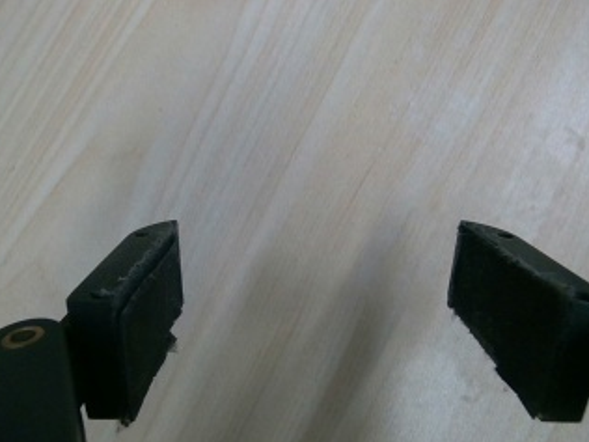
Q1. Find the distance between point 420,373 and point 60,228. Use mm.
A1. 132 millimeters.

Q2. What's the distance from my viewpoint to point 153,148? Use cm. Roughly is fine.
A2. 14 centimeters.

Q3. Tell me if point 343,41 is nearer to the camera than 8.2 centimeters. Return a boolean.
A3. False

